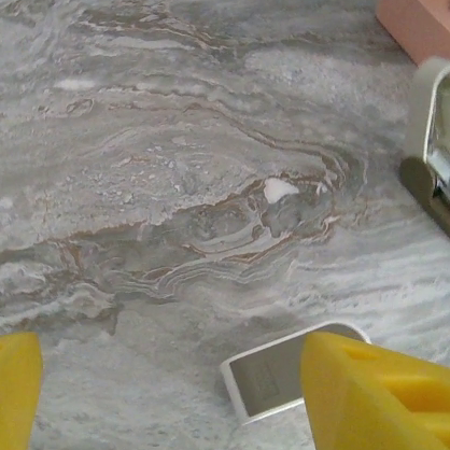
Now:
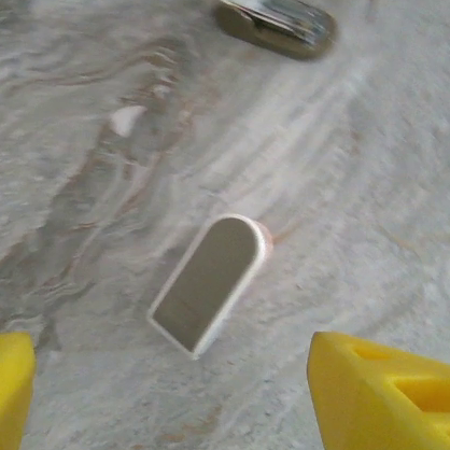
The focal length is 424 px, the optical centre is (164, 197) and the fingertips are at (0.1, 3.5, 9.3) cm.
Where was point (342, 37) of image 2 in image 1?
out of view
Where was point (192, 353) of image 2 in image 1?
[247, 420]
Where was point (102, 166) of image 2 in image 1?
[237, 213]
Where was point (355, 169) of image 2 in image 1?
out of view
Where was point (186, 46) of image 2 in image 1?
[360, 168]
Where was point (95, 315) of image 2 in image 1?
[161, 327]
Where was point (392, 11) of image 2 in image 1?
out of view
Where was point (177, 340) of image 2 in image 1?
[241, 400]
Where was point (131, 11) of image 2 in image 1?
[328, 112]
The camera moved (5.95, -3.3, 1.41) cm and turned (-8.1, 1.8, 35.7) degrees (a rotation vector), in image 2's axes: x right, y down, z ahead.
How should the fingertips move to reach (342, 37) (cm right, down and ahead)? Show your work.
Same point in image 1: out of view, so can't triangulate
Estimated depth ≈ 22.5 cm
Right of the camera ≈ 9.6 cm
Down from the camera ≈ -8.6 cm
Offset = (right, down, depth) - fingertips = (9.6, -8.6, 22.5) - (0.1, 3.5, 9.3) = (9.5, -12.1, 13.2) cm
Is that point where the fingertips would close? no
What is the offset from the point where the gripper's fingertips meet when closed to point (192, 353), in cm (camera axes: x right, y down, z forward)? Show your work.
Same point in image 1: (247, 420)
Lens distortion: small
With the camera's turn undone = (247, 420) rotated by (8.1, -1.8, -35.7) degrees = (320, 271)
Parallax in x = 320 - 192 = 128 px
Pixels from centre = 320 - 164 = 156 px
Depth = (focal length × move right - pixels from centre × move ahead) / parallax = (424 × 5.95 - 156 × 1.41) / 128 = (2522.8 - 219.96) / 128 = 2302.84 / 128 = 18.0 cm
Right of the camera = (x - centre x) × depth / focal length = (192 - 164) × 18.0 / 424 = 1.2 cm
Down from the camera = (y - centre y) × depth / focal length = (353 - 197) × 18.0 / 424 = 6.6 cm
Offset = (right, down, depth) - fingertips = (1.2, 6.6, 18.0) - (0.1, 3.5, 9.3) = (1.1, 3.1, 8.7) cm
Is that point where the fingertips would close? no
